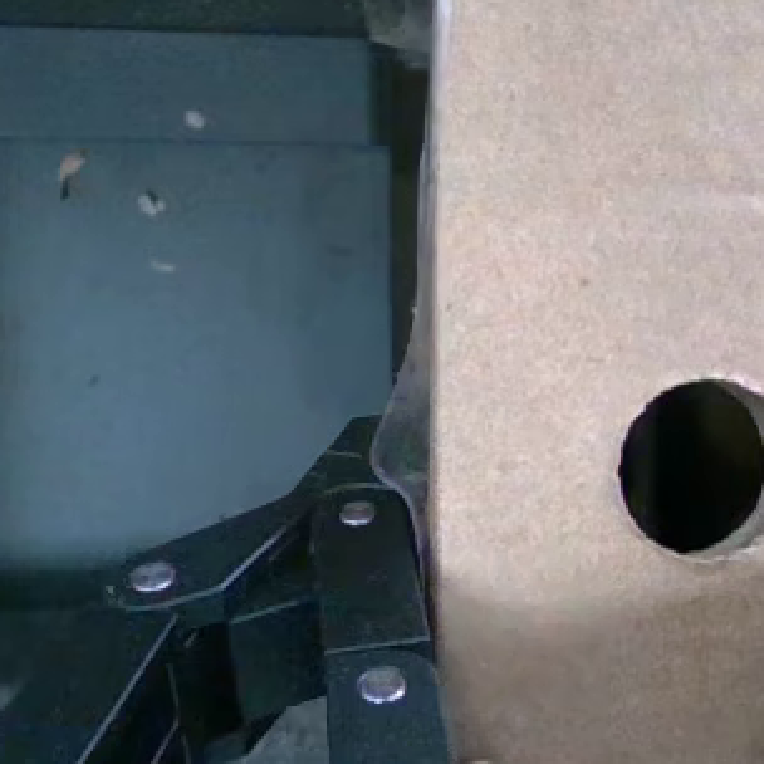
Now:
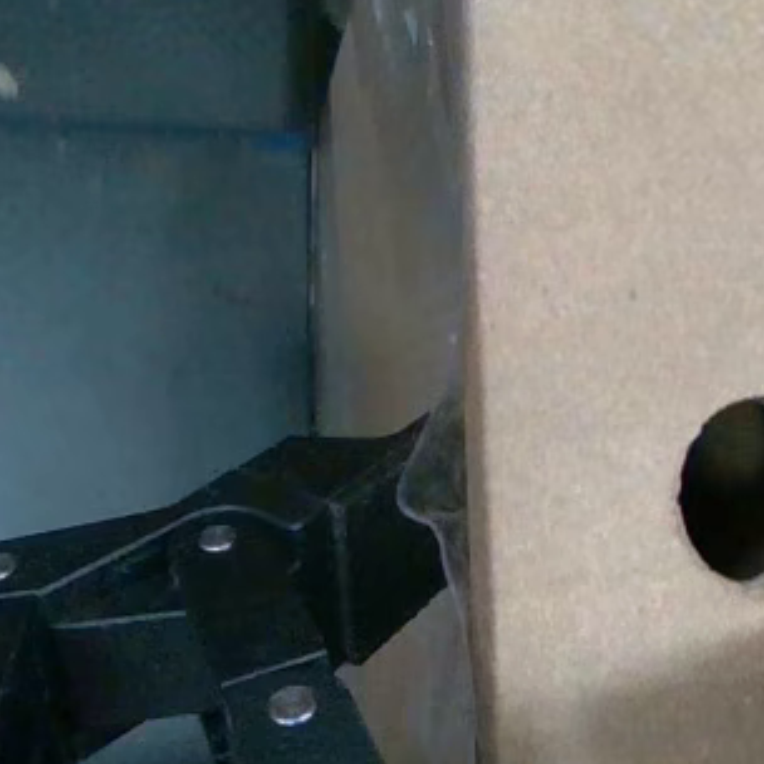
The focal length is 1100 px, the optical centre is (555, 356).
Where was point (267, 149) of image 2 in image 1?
[360, 155]
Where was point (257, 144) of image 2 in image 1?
[353, 152]
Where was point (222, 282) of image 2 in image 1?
[333, 241]
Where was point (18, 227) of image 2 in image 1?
[207, 207]
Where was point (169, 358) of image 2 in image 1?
[300, 290]
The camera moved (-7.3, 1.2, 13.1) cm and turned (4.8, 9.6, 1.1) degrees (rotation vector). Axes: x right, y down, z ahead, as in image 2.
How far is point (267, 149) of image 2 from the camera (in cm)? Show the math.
Match in image 1: (360, 155)
Lens distortion: small
Corrected for the turn = (360, 155) rotated by (-4.8, -9.6, -1.1) degrees = (163, 248)
Parallax in x = 163 - 267 = -104 px
Pixels from centre = 163 - 555 = -392 px
Depth = (focal length * move right - pixels from centre * move ahead) / parallax = (1100 * (-7.3) - (-392) * 13.1) / (-104) = (-8030 - (-5135.2)) / (-104) = -2894.8 / (-104) = 27.8 cm
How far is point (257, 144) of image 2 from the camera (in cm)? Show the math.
Match in image 1: (353, 152)
Lens distortion: small
Corrected for the turn = (353, 152) rotated by (-4.8, -9.6, -1.1) degrees = (155, 245)
Parallax in x = 155 - 257 = -102 px
Pixels from centre = 155 - 555 = -400 px
Depth = (focal length * move right - pixels from centre * move ahead) / parallax = (1100 * (-7.3) - (-400) * 13.1) / (-102) = (-8030 - (-5240)) / (-102) = -2790 / (-102) = 27.4 cm
